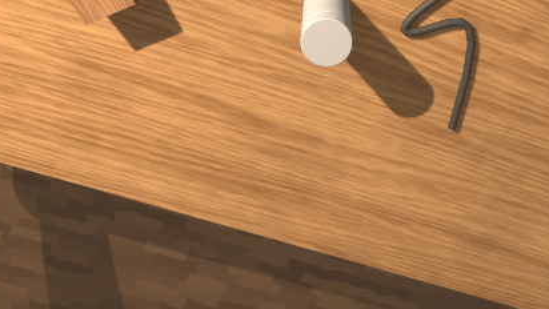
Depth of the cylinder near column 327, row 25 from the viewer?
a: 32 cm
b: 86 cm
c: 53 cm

a

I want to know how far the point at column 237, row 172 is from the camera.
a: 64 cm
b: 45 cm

b

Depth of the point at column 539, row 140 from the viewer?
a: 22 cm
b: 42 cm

b

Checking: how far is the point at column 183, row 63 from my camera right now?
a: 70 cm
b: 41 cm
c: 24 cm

b

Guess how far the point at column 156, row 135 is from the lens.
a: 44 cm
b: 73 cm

a

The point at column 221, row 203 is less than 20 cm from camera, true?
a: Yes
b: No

b

